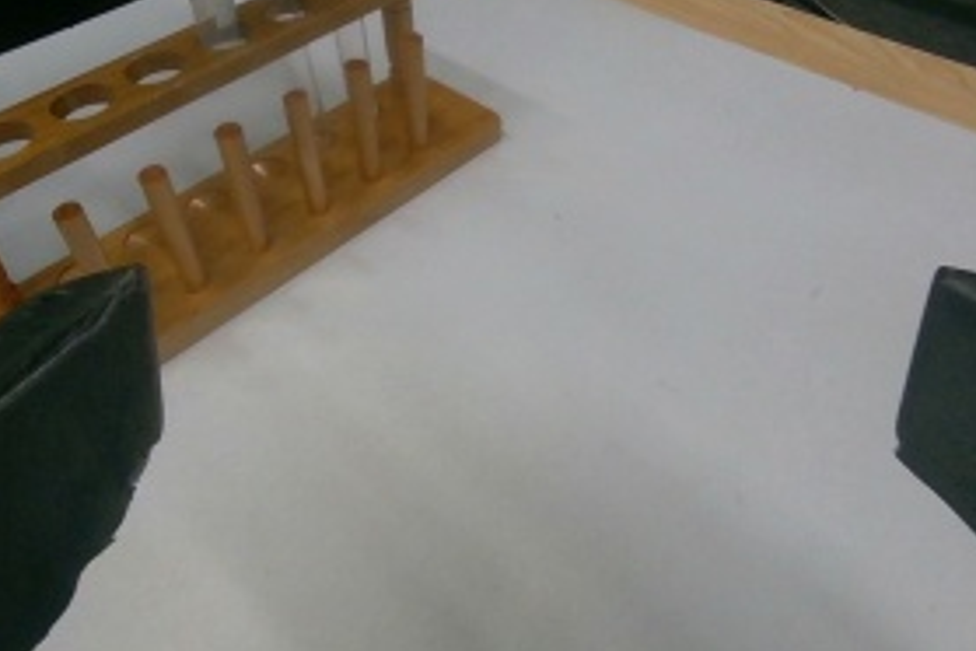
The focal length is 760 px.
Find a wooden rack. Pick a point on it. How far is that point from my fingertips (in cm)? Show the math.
Where the fingertips would meet: pixel (510, 295), depth ≈ 11.2 cm
Wooden rack: pixel (225, 236), depth ≈ 31.8 cm
Forward = object depth - fingertip depth = 31.8 - 11.2 = 20.6 cm
Right of the fingertips ≈ -10.3 cm
Down from the fingertips ≈ -1.3 cm
Straight-line distance = √(forward² + right² + down²) = √(20.6² + (-10.3)² + (-1.3)²) = 23.1 cm
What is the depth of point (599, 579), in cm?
22.5
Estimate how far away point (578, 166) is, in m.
0.36
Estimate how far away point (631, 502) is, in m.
0.24
